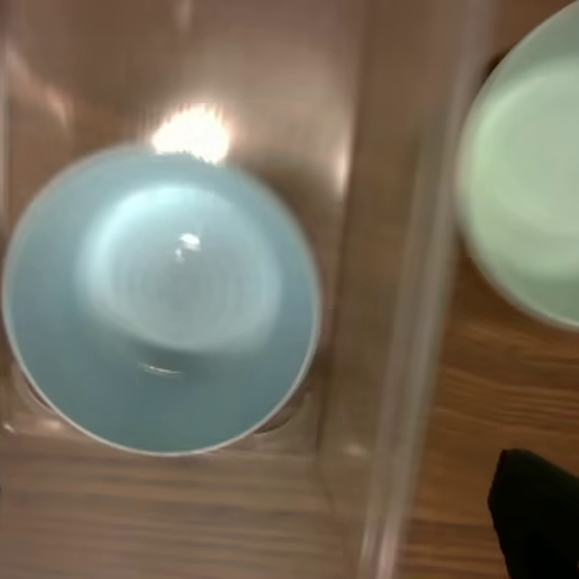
Query: how far in front of the tool tip is the teal bowl at 163,299, along the approach
A. 14.1 cm B. 59.3 cm C. 121.5 cm D. 29.0 cm
Result: A
Query: Looking at this frame, should the TCP go left to align with the teal bowl at 163,299?
A. Yes B. No
Result: A
